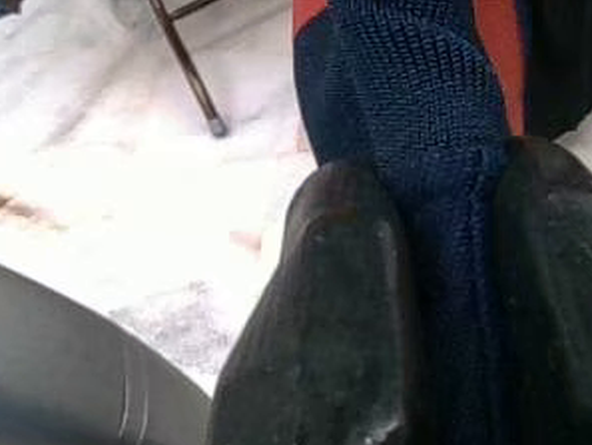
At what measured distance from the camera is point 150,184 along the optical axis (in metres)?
1.143

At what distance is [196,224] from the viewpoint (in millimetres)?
1074

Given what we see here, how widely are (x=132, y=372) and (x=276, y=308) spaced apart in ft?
0.953

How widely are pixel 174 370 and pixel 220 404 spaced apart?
31.5 centimetres

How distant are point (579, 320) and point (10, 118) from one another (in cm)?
136.4

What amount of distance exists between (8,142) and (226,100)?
355 mm

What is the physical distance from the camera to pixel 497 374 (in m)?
0.071

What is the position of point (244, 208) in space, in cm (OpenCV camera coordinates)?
(-6.6, -1.9, 107.0)

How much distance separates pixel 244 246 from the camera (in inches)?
40.63

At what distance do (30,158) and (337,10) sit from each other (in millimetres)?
1214

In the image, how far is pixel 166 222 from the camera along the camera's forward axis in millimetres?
1089

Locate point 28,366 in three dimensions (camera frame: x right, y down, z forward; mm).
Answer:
(-98, 53, 303)

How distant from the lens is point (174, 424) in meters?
0.356

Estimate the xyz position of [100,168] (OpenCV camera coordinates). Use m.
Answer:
(-0.282, -0.079, 1.190)

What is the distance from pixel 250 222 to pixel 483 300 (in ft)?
3.223

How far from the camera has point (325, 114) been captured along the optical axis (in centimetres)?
10.7

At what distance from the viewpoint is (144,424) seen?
341 mm

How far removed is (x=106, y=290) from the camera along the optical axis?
104.1 cm
